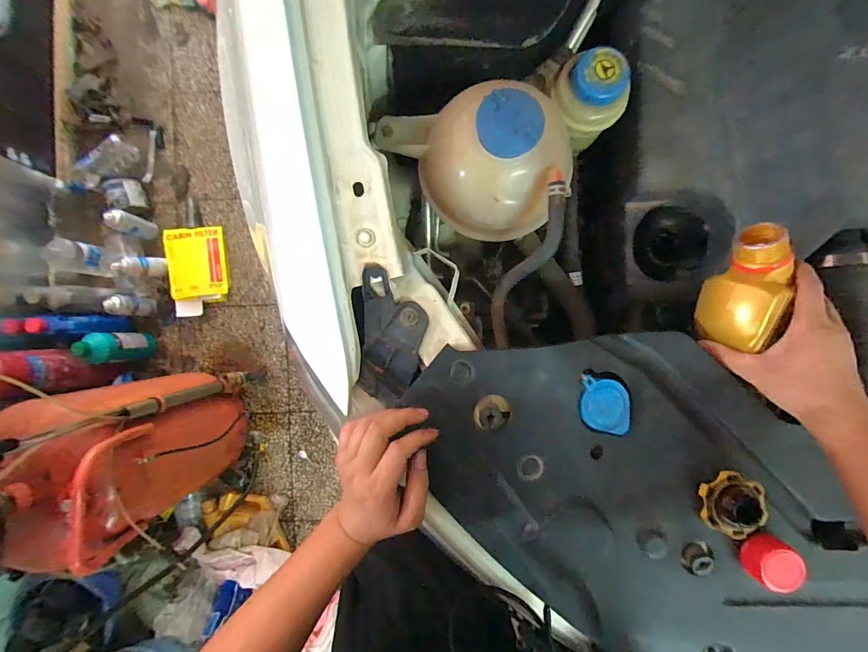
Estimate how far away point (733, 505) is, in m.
0.38
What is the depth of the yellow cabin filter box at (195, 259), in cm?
136.3
